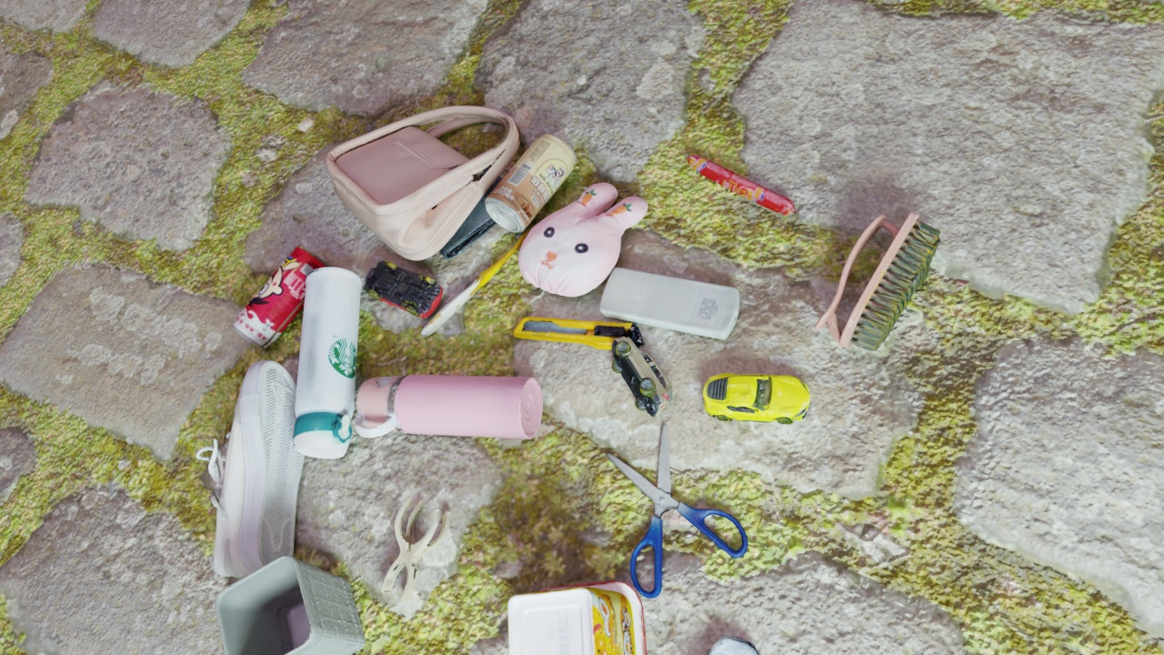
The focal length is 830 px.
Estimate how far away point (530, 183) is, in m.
0.966
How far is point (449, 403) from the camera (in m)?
0.862
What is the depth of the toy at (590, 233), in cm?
95.4
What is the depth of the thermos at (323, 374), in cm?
97.1
